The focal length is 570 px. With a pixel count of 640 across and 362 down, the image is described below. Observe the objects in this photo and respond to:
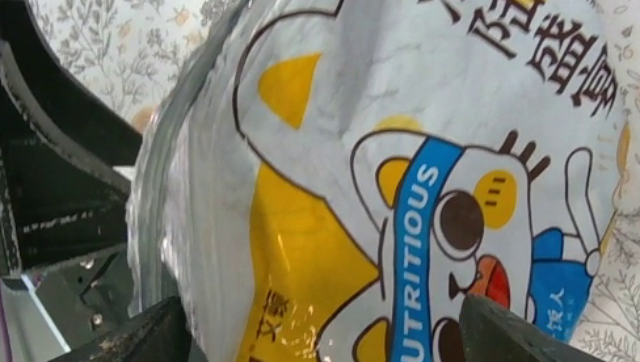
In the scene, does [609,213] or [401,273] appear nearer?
[401,273]

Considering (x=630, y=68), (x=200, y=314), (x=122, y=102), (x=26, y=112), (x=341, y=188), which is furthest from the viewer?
(x=122, y=102)

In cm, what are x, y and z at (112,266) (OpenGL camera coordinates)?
(-18.6, -7.7, -50.5)

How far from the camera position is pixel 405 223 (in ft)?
0.62

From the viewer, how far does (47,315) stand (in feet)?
1.75

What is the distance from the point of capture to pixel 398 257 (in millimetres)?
186

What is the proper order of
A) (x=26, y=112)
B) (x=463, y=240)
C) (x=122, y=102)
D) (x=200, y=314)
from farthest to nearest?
(x=122, y=102)
(x=26, y=112)
(x=463, y=240)
(x=200, y=314)

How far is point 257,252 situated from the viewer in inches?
6.53

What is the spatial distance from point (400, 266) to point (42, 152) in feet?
0.54

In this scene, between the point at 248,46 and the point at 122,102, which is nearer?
the point at 248,46

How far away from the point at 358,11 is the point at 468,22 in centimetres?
4.3

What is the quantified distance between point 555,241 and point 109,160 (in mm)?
268

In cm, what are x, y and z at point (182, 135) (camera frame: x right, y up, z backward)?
(-3.5, 1.1, -14.8)

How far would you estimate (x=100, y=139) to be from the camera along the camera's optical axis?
1.173 feet

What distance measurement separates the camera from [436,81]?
0.626 feet

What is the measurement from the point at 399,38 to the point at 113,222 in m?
0.17

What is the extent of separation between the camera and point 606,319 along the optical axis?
0.33 m

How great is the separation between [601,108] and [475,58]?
0.07 m

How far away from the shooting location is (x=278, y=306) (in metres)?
0.17

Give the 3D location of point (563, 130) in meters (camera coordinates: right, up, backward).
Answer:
(0.095, 0.019, -0.222)

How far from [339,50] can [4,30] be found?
0.23 m

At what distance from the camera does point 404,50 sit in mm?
183

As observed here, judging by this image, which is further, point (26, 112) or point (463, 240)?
point (26, 112)
